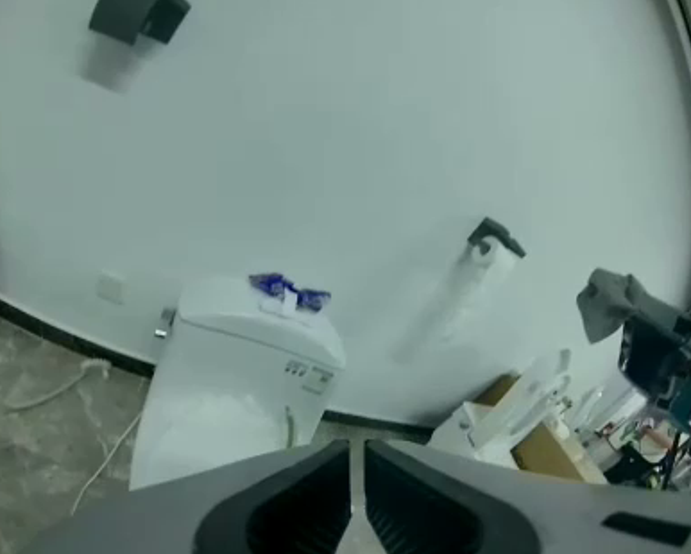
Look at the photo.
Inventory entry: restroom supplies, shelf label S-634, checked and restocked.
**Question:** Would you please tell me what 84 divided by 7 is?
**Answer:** 84 divided by 7 is 12.

**Question:** Would you say pixel [403, 400] is behind pixel [346, 339], depth-wise, from the camera's view?
**Answer:** Yes.

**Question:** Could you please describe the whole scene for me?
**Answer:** This is a tilted view of a bathroom, with a white toilet standing against a pale wall and a paper roll hanging to its right. A small blue and white packet rests on the toilet tank, and assorted items are cluttered at the lower right. Dark gripper fingers show at the bottom edge.

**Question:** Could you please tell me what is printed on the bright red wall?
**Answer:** The wall is actually white and looks plain.

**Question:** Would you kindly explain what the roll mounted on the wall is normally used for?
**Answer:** It is normally used for wiping and cleaning up after using the bathroom.

**Question:** Pixel [487, 348] is how far from the camera? Give it in millimeters.
**Answer:** Somewhere near 1179 millimetres.

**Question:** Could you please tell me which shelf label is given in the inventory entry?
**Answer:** The shelf label given is S-634.

**Question:** Let me know the depth of the toilet at [237, 379]. Give it in millimeters.
**Answer:** The camera is 544 millimetres from the toilet at [237, 379].

